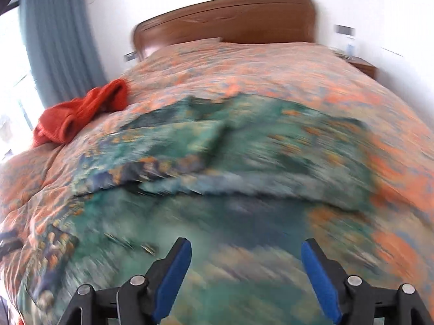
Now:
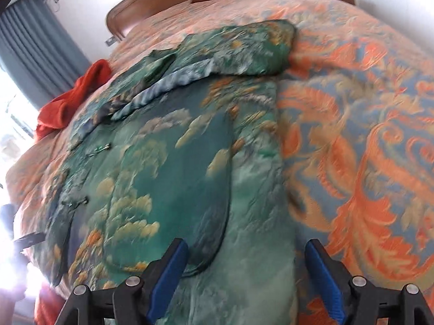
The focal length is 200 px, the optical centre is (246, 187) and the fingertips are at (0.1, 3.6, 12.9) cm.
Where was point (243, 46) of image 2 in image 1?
[344, 166]
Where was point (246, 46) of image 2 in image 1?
[347, 167]
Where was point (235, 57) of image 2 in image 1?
[341, 182]
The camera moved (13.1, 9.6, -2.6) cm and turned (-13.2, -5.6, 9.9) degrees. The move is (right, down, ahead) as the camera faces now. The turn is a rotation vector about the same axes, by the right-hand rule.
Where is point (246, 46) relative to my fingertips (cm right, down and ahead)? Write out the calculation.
In image 1: (347, 167)
Lens distortion: too large to triangulate
Depth by eye ≈ 21.5 cm
Right of the camera ≈ -0.1 cm
Down from the camera ≈ -18.7 cm
Offset = (right, down, depth) − fingertips = (-0.1, -18.7, 21.5) − (0.1, 3.6, 12.9) = (-0.2, -22.3, 8.6) cm
Between the fingers? no
